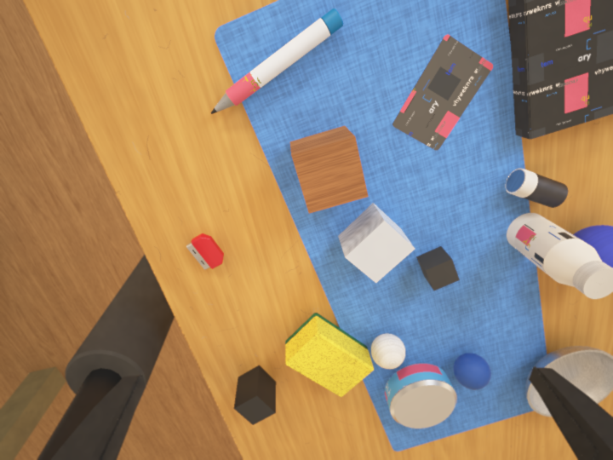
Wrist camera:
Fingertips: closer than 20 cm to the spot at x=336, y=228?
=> No.
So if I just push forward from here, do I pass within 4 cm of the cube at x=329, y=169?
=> Yes.
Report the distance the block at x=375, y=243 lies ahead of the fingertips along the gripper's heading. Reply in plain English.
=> Something like 22.9 cm.
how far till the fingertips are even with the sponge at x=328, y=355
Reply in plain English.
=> Still 23.1 cm.
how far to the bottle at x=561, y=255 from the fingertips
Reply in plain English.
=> I estimate 31.6 cm.
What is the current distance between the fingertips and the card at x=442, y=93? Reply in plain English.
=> My estimate: 30.7 cm.
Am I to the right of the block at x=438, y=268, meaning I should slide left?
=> No.
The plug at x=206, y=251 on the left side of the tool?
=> Yes.
